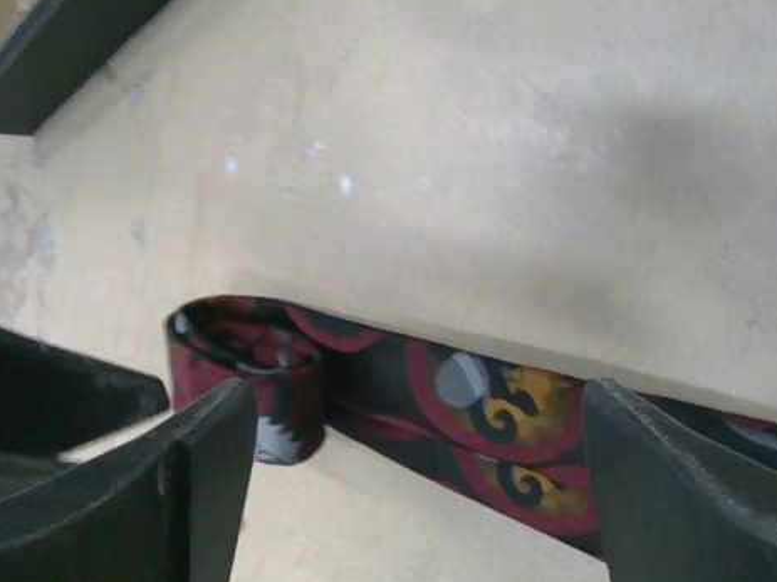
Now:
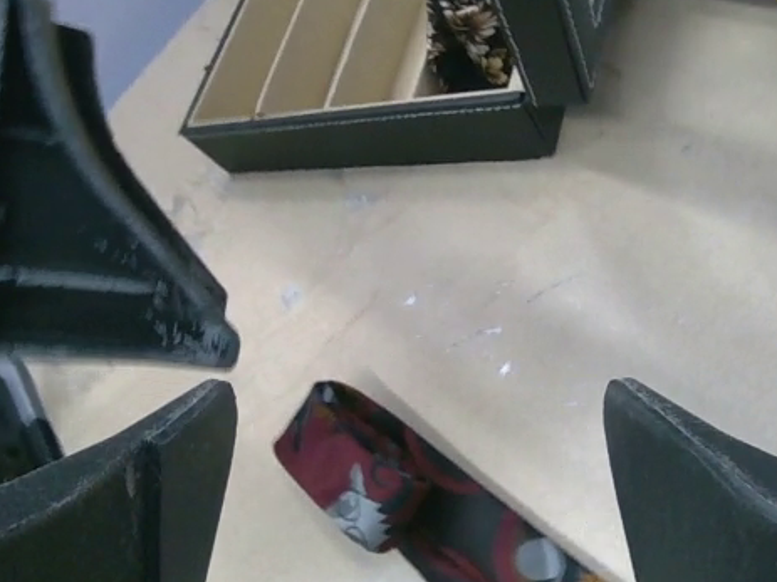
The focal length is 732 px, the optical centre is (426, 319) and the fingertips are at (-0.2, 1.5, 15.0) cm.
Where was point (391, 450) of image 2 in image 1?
[282, 340]
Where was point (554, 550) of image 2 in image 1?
[472, 362]
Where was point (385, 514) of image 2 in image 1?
[283, 425]
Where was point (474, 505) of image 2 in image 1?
[378, 353]
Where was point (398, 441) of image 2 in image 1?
[286, 326]
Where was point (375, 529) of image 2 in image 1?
[282, 446]
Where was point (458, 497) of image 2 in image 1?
[361, 352]
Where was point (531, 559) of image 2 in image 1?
[453, 384]
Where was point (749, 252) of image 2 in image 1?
out of view
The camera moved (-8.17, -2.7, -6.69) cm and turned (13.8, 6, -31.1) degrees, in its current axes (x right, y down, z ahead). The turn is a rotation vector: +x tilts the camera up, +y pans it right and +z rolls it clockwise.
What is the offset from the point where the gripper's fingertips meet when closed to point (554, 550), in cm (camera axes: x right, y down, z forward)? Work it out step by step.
Same point in image 1: (472, 362)
Lens distortion: small
Corrected for the turn = (472, 362) rotated by (-13.8, -6, 31.1) degrees = (320, 534)
Disparity in x = 320 − 554 = -234 px
Pixels from centre = 320 − 426 = -106 px
Depth = (focal length × move right − pixels from centre × move ahead) ÷ disparity = (732 × (-8.17) − (-106) × (-6.69)) ÷ (-234) = (-5980.44 − 709.14) ÷ (-234) = -6689.58 ÷ (-234) = 28.6 cm
Right of the camera = (x − centre x) × depth ÷ focal length = (554 − 426) × 28.6 ÷ 732 = 5.0 cm
Down from the camera = (y − centre y) × depth ÷ focal length = (550 − 319) × 28.6 ÷ 732 = 9.0 cm
Offset = (right, down, depth) − fingertips = (5.0, 9.0, 28.6) − (-0.2, 1.5, 15.0) = (5.2, 7.5, 13.6) cm
Between the fingers? no
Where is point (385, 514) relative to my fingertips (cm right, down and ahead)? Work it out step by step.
Same point in image 1: (283, 425)
Lens distortion: small
Corrected for the turn = (283, 425) rotated by (-13.8, -6, 31.1) degrees = (108, 491)
Disparity in x = 108 − 385 = -277 px
Pixels from centre = 108 − 426 = -318 px
Depth = (focal length × move right − pixels from centre × move ahead) ÷ disparity = (732 × (-8.17) − (-318) × (-6.69)) ÷ (-277) = (-5980.44 − 2127.42) ÷ (-277) = -8107.86 ÷ (-277) = 29.3 cm
Right of the camera = (x − centre x) × depth ÷ focal length = (385 − 426) × 29.3 ÷ 732 = -1.6 cm
Down from the camera = (y − centre y) × depth ÷ focal length = (514 − 319) × 29.3 ÷ 732 = 7.8 cm
Offset = (right, down, depth) − fingertips = (-1.6, 7.8, 29.3) − (-0.2, 1.5, 15.0) = (-1.4, 6.3, 14.3) cm
Between the fingers? no
